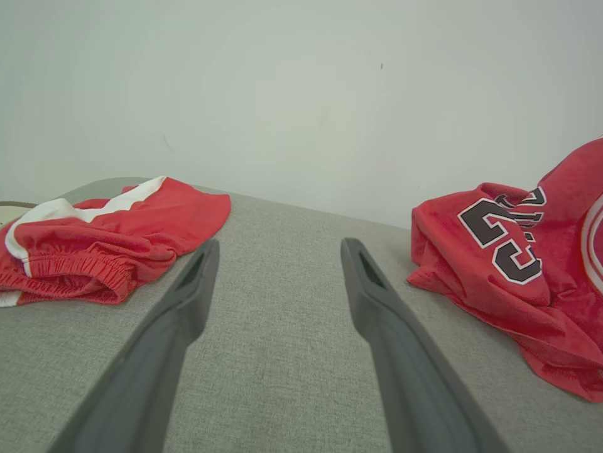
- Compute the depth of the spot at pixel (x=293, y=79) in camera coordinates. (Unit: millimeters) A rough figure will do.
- 557 mm, roughly.
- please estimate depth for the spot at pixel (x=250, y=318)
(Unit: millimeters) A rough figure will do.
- The depth is 247 mm.
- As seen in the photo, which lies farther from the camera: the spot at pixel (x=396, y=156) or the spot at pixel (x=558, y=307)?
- The spot at pixel (x=396, y=156) is deeper.
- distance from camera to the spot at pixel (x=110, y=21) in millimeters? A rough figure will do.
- The depth is 507 mm.
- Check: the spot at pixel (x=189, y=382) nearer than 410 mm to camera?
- yep
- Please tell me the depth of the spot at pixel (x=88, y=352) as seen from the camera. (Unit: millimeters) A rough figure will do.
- I'd say 194 mm.
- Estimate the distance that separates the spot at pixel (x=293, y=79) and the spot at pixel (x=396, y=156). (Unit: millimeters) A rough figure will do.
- About 246 mm, straight-line.
